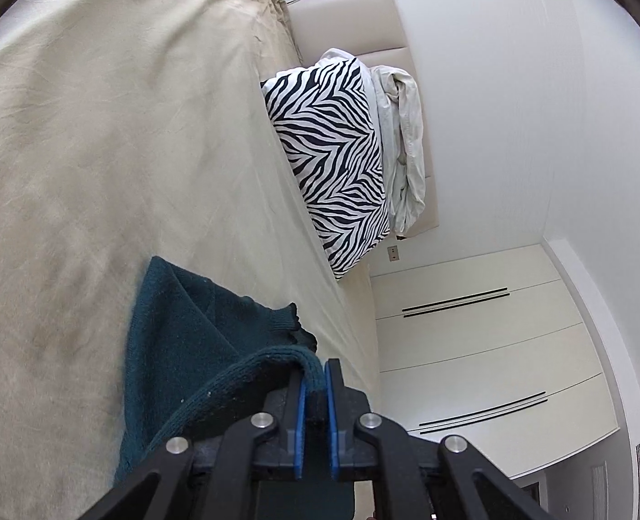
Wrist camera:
- How far from the camera would you say the point at (x=514, y=298) is (inches)?
- ~86.5 inches
- The point at (x=161, y=232): more than 4 inches from the lens or not? True or false?
- True
- Find how much deeper the point at (x=356, y=229) is than the point at (x=230, y=353) in this image. Answer in inches.
- ~24.3 inches
